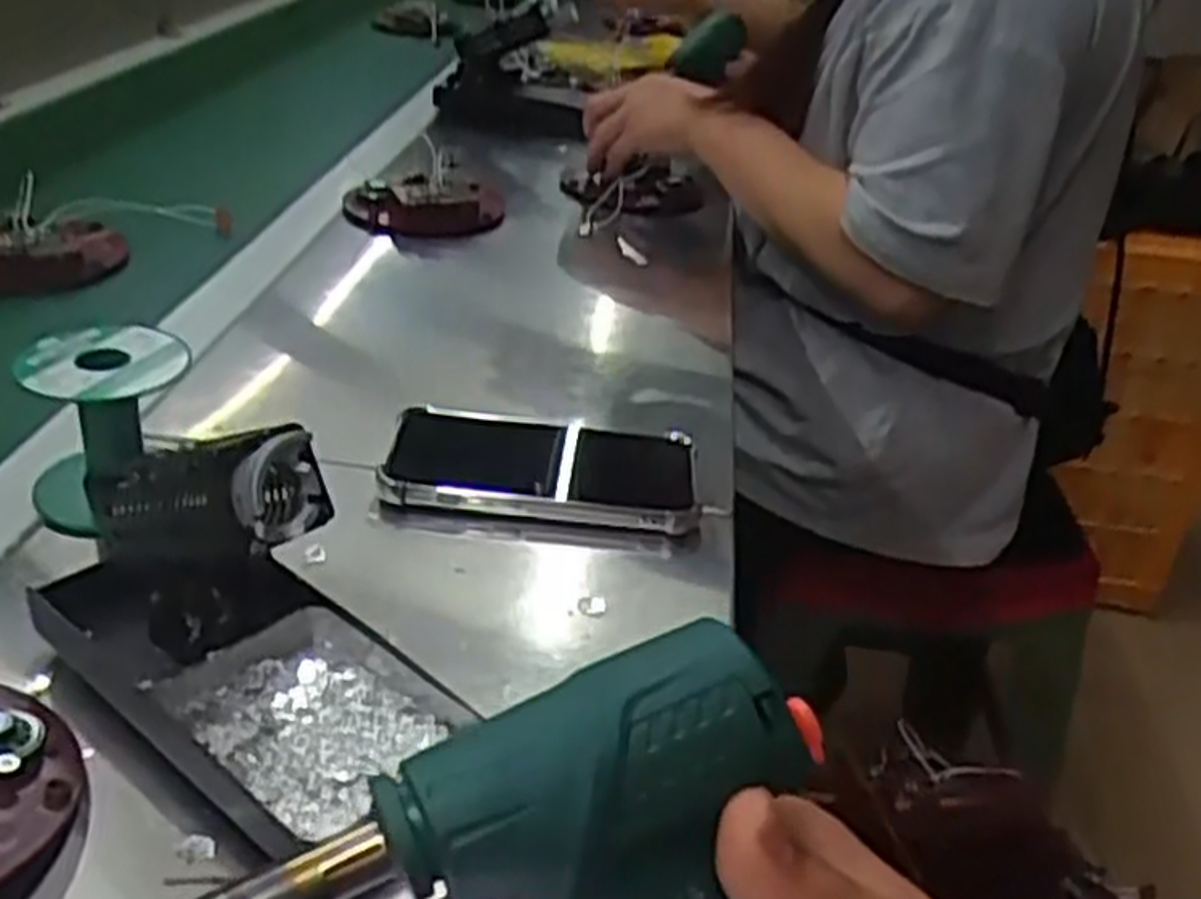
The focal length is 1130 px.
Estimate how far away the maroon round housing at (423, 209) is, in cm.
86.5
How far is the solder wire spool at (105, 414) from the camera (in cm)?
49.8
